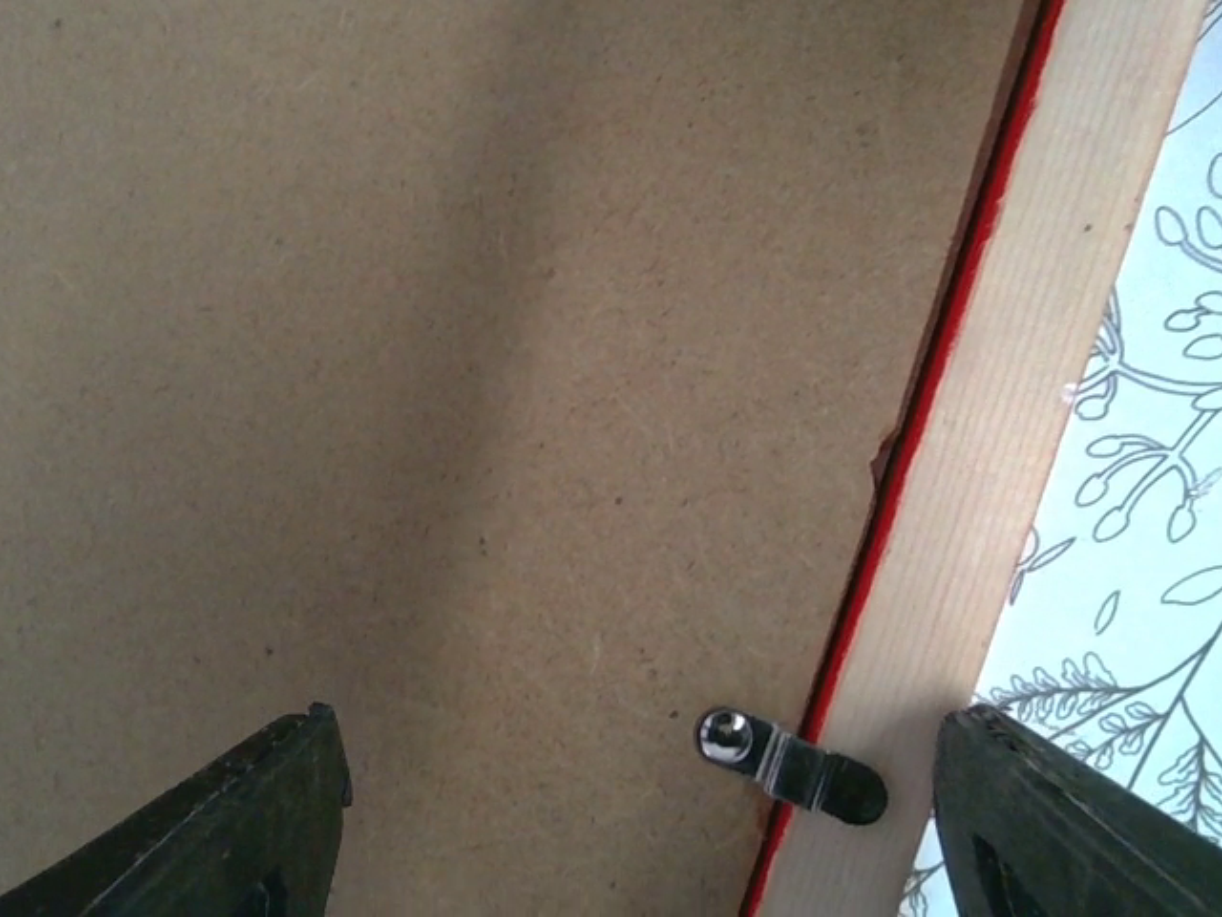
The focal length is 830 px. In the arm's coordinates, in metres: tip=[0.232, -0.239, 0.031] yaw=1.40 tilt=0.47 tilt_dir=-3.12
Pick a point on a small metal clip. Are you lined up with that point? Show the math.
Small metal clip: pixel (808, 778)
Spot straight below the gripper: (652, 696)
Error right in the picture ~ 0.022 m
Error up in the picture ~ -0.009 m
Picture right, in the arm's axes = (cos(yaw), sin(yaw)) = (cos(1.40), sin(1.40)) = (0.170, 0.985)
Picture up, in the arm's axes = (-sin(yaw), cos(yaw)) = (-0.985, 0.170)
Move = error right * picture right + error up * picture up = 0.022 * (0.170, 0.985) + (-0.009) * (-0.985, 0.170) = (0.013, 0.020) m
Goal = tip + move = (0.232, -0.239) + (0.013, 0.020) = (0.245, -0.219) m
Length of the move = sqrt(0.013**2 + 0.020**2) = 0.024 m
Lined up (within 0.02 m)? 0.024 >= 0.02, so no
